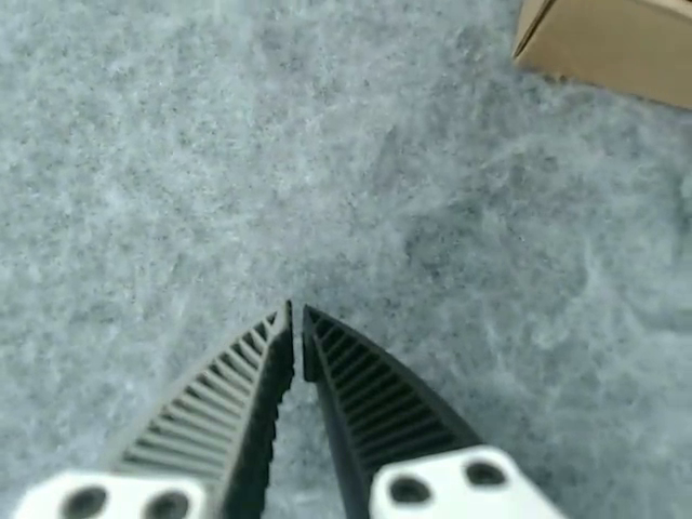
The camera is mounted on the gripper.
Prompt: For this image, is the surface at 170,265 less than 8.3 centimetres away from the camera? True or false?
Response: False

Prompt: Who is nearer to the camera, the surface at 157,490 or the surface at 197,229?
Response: The surface at 157,490

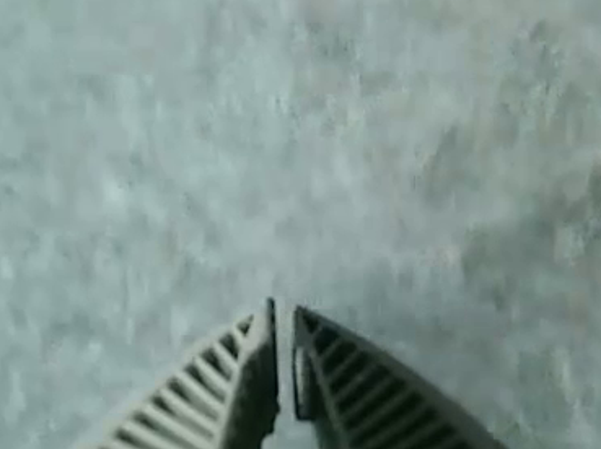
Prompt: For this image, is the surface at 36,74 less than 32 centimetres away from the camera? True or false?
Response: True

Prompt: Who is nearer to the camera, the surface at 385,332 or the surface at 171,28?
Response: The surface at 385,332

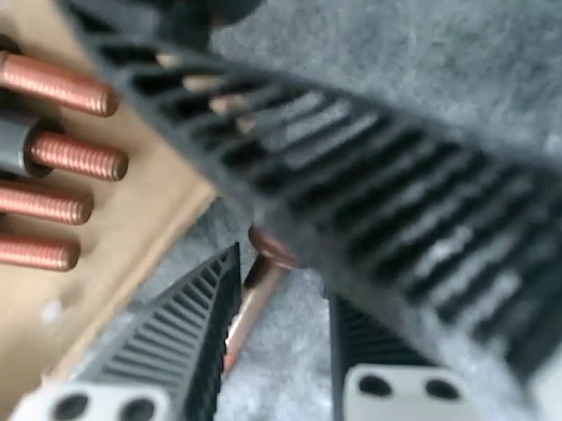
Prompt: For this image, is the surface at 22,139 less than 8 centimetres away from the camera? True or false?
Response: False

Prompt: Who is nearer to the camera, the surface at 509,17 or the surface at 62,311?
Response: The surface at 509,17

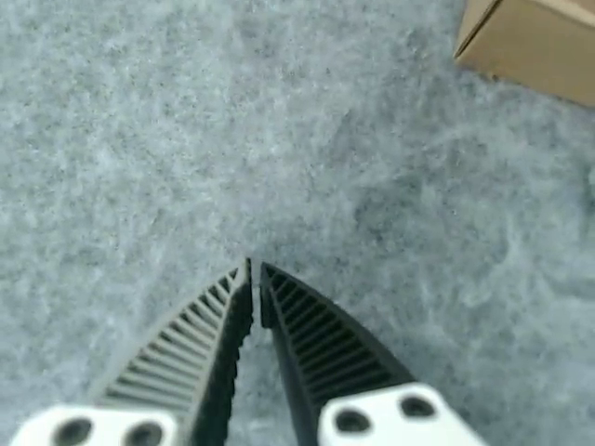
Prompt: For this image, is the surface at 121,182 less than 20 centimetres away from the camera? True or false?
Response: True

